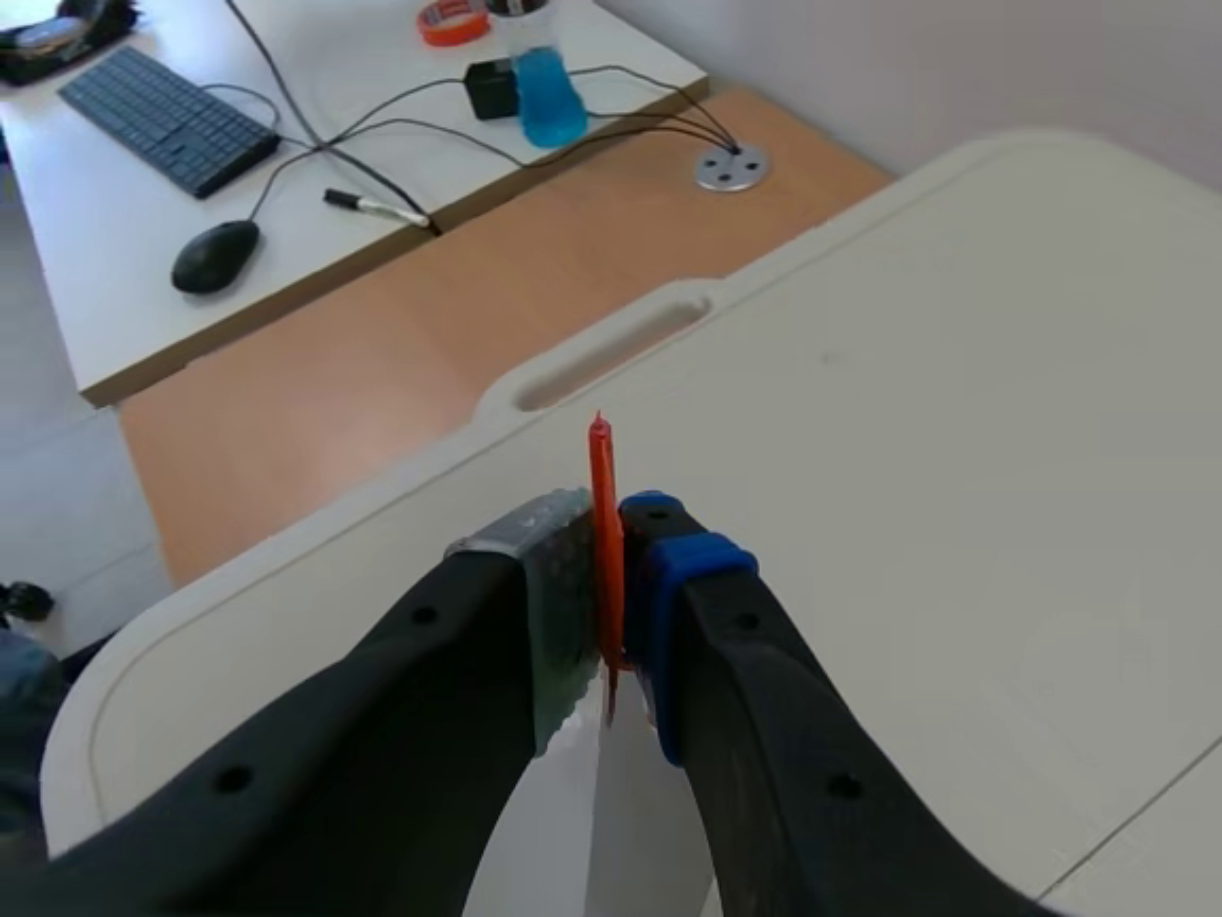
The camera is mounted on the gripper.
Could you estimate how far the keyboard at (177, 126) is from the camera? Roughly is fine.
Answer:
about 95 cm
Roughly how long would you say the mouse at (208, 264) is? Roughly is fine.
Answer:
about 10 cm
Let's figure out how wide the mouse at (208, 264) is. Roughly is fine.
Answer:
about 6 cm
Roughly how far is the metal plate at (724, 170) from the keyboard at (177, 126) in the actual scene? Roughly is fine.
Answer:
about 66 cm
